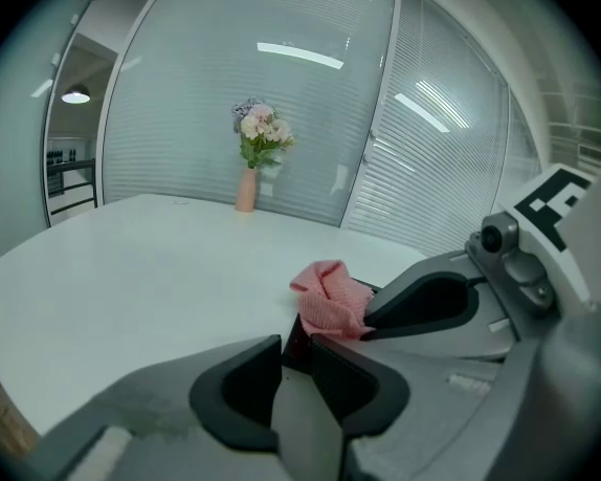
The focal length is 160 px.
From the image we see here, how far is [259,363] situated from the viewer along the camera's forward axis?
0.225ft

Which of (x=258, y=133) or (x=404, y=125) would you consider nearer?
(x=258, y=133)

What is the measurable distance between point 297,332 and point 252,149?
412 millimetres

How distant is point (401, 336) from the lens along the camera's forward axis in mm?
77

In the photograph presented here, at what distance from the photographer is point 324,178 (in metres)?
0.55

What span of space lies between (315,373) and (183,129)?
0.71 m

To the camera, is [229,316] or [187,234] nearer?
[229,316]

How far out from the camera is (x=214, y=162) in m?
0.47

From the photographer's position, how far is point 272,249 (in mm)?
266

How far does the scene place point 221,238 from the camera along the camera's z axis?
10.08 inches

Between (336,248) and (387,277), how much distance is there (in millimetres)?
126

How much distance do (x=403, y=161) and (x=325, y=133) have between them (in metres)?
0.34

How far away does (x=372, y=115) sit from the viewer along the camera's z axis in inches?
18.67

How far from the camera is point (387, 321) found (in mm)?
98

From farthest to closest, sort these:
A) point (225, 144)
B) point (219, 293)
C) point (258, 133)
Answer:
point (225, 144) → point (258, 133) → point (219, 293)

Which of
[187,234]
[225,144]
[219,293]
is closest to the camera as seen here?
[219,293]

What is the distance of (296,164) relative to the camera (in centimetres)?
51.5

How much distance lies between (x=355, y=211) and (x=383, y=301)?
53.8 centimetres

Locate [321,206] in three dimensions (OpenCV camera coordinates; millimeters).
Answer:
(80, -125, 581)

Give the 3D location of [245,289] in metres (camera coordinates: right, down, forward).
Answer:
(-0.059, 0.053, 0.158)

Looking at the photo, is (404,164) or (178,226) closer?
(178,226)

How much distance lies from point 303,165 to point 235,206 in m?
0.27

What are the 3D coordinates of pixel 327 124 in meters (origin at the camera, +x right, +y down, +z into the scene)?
(0.094, -0.397, 0.476)
